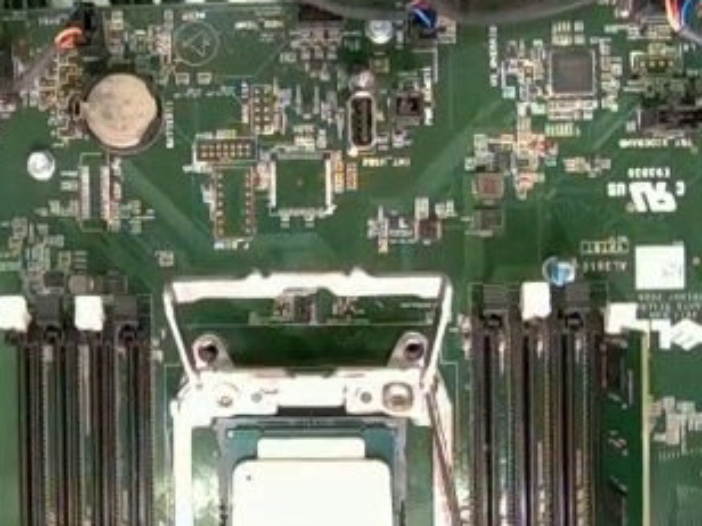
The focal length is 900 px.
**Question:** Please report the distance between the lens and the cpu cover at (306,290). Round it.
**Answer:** 0.25m

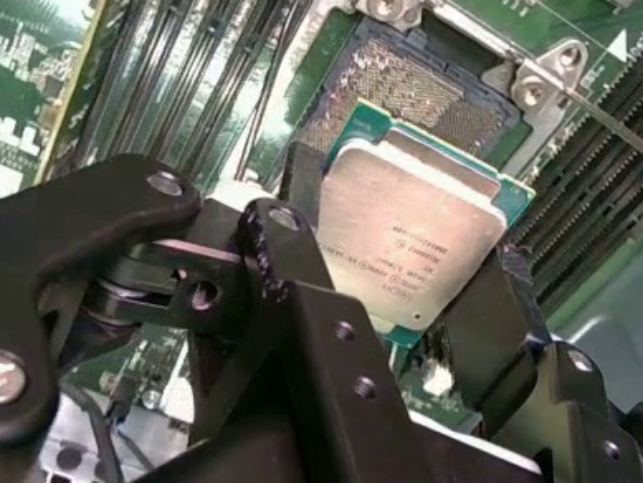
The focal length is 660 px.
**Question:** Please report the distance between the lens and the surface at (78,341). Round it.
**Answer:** 0.10m

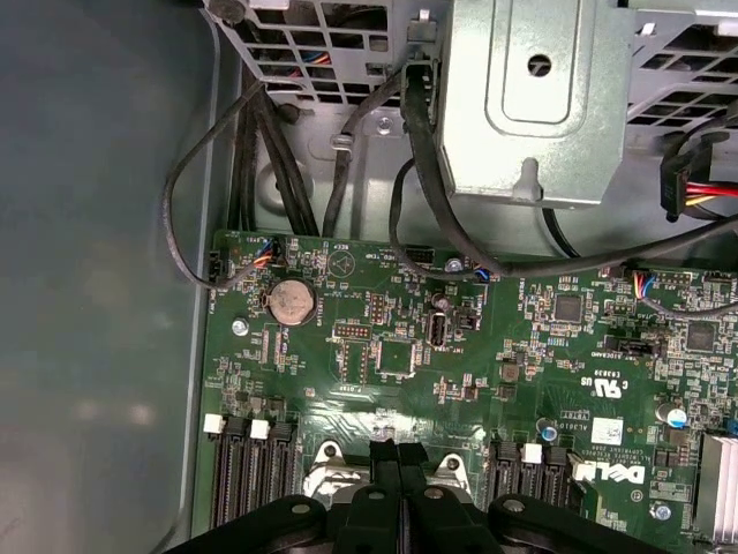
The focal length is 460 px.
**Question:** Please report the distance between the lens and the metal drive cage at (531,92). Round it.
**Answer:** 0.12m

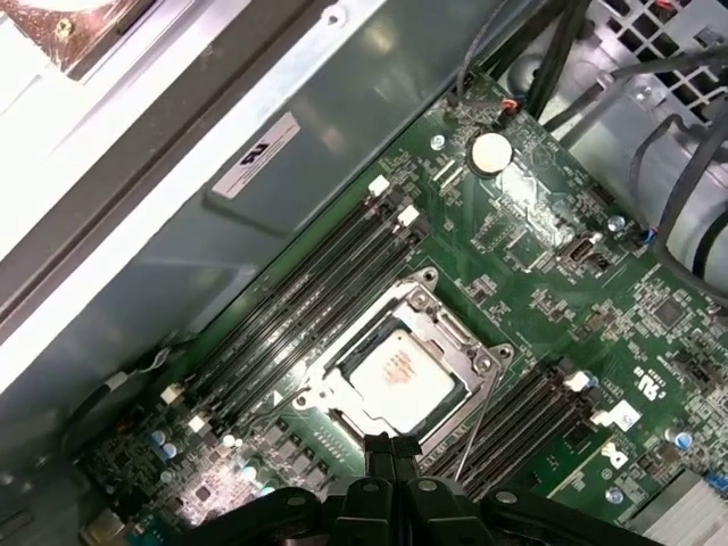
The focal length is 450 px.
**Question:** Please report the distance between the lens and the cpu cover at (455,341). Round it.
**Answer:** 0.23m

